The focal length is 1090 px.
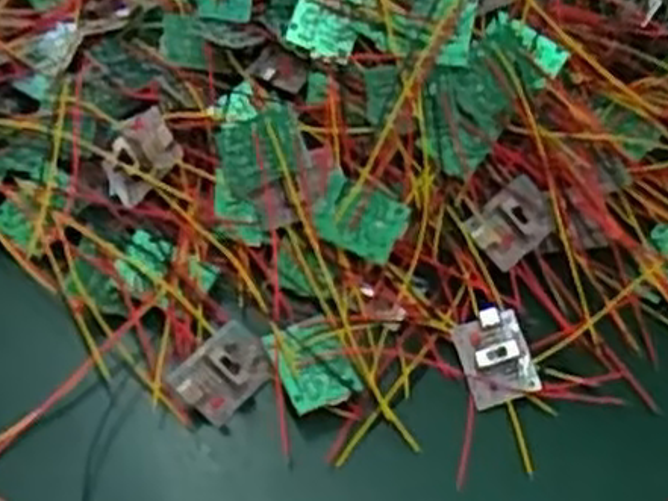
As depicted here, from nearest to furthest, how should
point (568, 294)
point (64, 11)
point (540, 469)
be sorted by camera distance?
point (540, 469) → point (568, 294) → point (64, 11)

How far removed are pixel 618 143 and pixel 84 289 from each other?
22.6 cm

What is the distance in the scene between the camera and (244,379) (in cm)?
41.4

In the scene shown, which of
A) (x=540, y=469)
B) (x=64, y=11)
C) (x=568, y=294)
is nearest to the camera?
(x=540, y=469)

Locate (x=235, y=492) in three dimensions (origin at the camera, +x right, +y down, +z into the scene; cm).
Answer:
(-3.5, 8.7, 39.5)

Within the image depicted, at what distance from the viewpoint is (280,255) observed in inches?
17.84

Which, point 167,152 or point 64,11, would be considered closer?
point 167,152

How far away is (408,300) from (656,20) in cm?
19.9

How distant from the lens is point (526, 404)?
41.0cm

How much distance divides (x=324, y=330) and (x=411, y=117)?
3.53 inches

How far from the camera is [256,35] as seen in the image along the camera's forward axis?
462mm

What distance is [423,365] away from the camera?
1.381 ft

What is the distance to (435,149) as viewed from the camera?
1.435 ft

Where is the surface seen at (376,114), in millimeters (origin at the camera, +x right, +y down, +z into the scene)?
(18, -53, 443)

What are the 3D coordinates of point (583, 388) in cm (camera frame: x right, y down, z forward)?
(9.7, 5.3, 41.3)

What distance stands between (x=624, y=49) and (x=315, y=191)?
17.3 cm

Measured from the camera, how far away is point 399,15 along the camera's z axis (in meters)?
0.436

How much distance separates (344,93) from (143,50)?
0.306 feet

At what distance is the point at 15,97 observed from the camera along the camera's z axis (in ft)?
1.694

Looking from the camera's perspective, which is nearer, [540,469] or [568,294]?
[540,469]

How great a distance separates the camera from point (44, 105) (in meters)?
0.495

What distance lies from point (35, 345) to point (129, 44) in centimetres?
13.5
